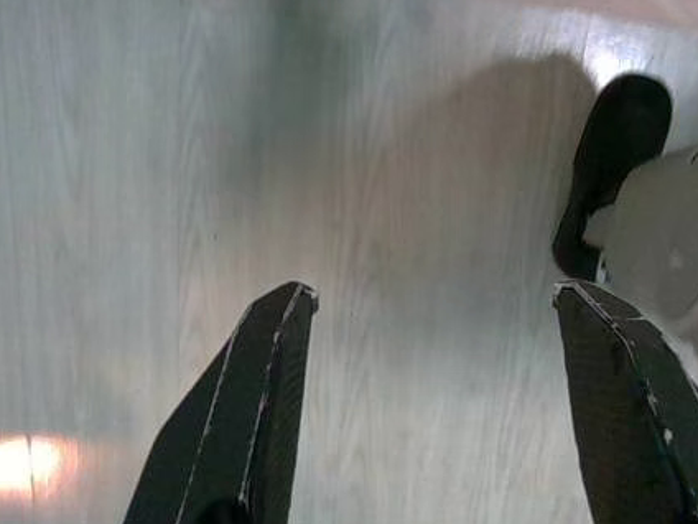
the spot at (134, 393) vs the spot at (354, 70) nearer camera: The spot at (354, 70).
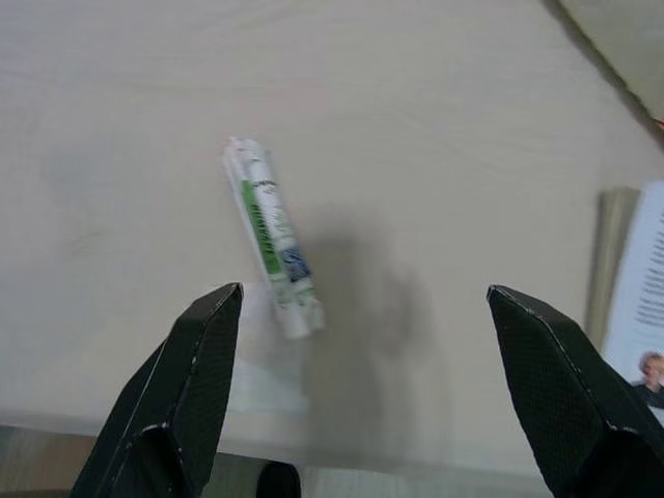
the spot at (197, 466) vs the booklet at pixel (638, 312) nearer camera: The spot at (197, 466).
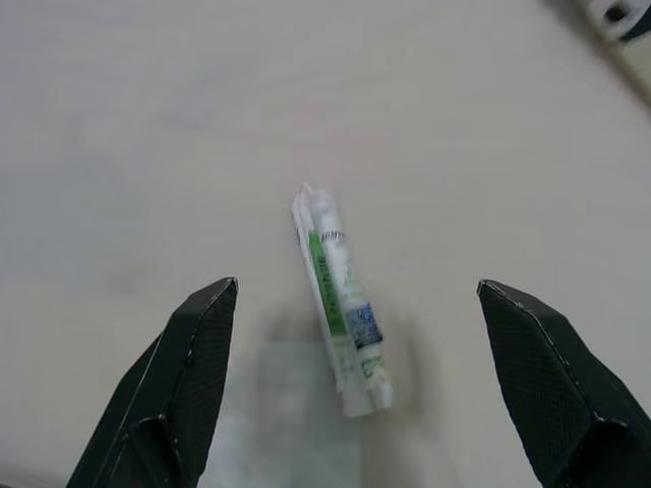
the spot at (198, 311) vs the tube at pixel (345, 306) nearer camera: The spot at (198, 311).
